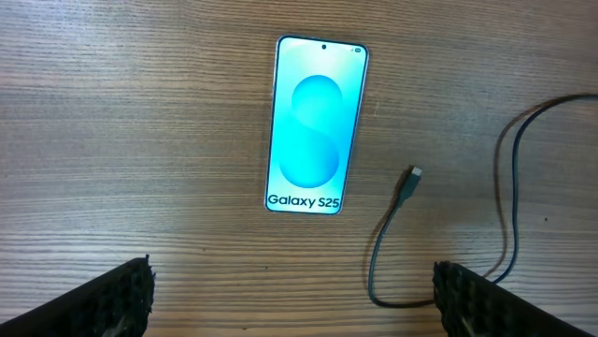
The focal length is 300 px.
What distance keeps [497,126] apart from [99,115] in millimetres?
339

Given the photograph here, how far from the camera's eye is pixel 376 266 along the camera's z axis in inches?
12.43

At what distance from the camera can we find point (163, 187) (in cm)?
26.0

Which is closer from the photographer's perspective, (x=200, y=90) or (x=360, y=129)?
(x=200, y=90)

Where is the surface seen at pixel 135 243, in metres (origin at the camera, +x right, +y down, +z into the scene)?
(-0.151, 0.068, 0.276)

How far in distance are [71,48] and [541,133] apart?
40.0 centimetres

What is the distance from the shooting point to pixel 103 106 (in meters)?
0.231

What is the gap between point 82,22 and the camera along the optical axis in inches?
8.29

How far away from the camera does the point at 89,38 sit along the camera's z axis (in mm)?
214

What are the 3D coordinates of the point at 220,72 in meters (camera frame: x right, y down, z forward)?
(-0.060, -0.074, 0.232)

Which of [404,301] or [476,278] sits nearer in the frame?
[476,278]

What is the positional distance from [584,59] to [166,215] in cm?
39.0

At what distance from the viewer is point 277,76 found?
231 millimetres

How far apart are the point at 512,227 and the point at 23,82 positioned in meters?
0.457

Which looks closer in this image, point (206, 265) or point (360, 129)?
point (360, 129)

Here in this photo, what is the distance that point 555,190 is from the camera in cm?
30.6

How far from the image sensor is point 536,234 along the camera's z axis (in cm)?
32.5

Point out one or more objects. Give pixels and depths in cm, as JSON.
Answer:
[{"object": "phone", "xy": [316, 126], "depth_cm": 24.7}]
